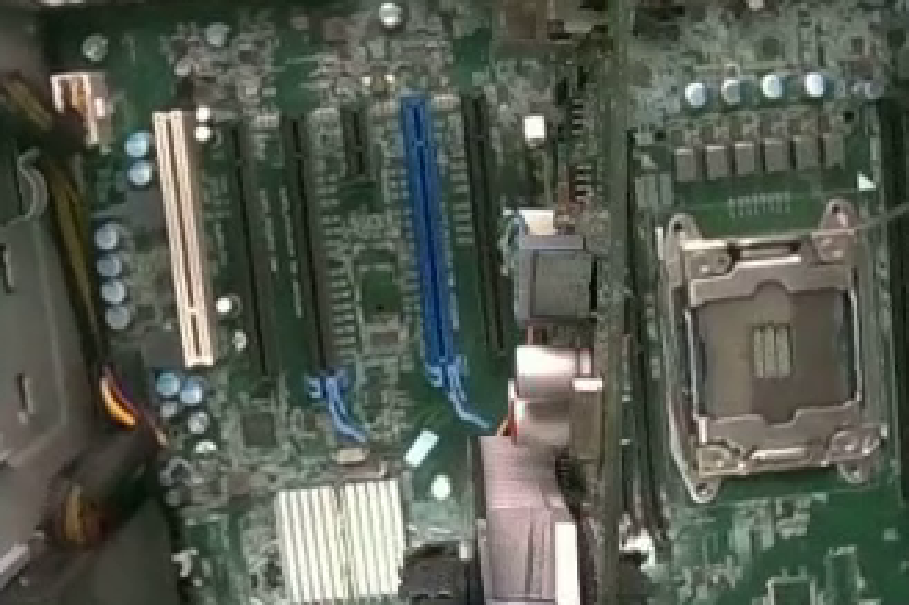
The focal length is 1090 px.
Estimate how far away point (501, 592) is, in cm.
12.2
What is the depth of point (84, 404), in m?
0.365
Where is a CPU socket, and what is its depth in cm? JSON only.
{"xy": [774, 385], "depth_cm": 38.4}
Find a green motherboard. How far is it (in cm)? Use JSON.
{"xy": [810, 73], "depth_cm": 36.8}
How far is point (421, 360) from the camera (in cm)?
38.1
